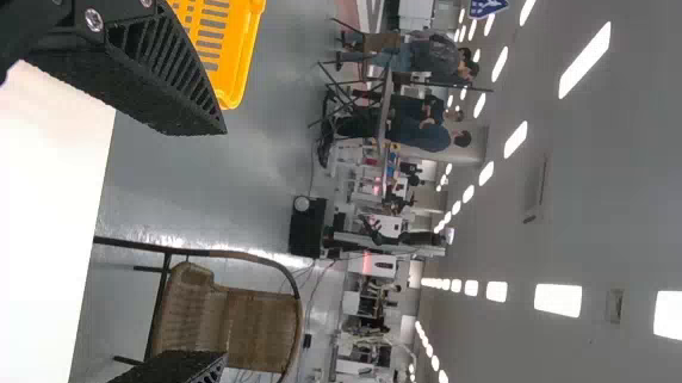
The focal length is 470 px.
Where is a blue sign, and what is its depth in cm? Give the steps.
Position in the image: (485, 4)
Opposite edges: (471, 0), (508, 5)
Size in the image = sqrt((508 - 471)**2 + (5 - 0)**2) = 37 px
Real size ~ 46.4 cm
Distance = focal length * real size / size in the image = 470 * 46.4 / 37 = 589.4 cm
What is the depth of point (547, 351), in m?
4.706
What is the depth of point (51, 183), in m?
0.533
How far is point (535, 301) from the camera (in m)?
5.231
